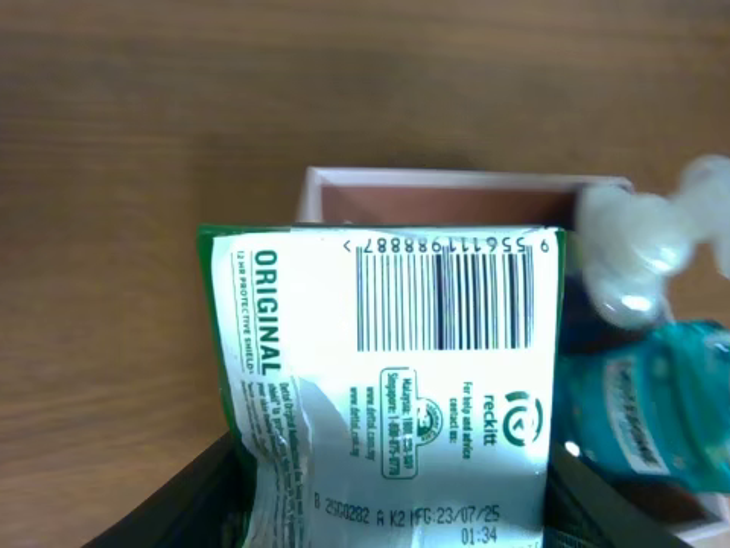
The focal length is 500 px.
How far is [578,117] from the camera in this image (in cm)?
42.3

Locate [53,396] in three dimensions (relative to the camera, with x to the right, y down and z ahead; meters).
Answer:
(-0.165, 0.065, 0.268)

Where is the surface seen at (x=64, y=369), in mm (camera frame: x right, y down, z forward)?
(-162, 52, 274)

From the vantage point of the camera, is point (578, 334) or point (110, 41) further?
point (110, 41)

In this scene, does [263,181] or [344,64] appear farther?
[344,64]

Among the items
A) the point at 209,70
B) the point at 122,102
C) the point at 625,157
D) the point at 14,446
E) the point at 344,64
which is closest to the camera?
the point at 14,446

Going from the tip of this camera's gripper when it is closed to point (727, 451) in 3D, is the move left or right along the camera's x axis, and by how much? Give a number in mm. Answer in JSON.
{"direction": "right", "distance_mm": 146}

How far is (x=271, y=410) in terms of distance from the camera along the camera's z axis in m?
0.07

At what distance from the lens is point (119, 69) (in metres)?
0.34

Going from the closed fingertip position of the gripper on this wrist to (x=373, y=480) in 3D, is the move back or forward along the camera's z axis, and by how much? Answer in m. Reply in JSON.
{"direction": "back", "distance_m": 0.027}

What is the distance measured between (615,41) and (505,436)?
524 millimetres

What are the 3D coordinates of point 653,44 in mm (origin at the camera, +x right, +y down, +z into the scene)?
(292, -232, 481)

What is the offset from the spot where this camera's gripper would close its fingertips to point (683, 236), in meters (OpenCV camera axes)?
(0.143, -0.051, 0.124)

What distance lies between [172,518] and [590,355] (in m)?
0.28

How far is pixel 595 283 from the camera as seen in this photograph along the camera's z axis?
0.819ft

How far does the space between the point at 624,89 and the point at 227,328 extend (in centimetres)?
49.6

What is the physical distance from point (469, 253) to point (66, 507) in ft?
0.91

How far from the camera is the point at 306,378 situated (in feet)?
0.22

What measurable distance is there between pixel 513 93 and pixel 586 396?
0.27m

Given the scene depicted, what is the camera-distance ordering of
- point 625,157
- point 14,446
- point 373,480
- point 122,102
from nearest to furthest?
point 373,480
point 14,446
point 122,102
point 625,157

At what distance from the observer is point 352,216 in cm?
29.2

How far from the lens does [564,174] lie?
0.40 meters

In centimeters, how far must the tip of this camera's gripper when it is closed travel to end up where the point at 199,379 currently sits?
21.7

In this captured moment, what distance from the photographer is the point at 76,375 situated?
27.4 centimetres

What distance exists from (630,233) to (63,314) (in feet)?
1.00

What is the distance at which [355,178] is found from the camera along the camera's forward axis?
25.0cm
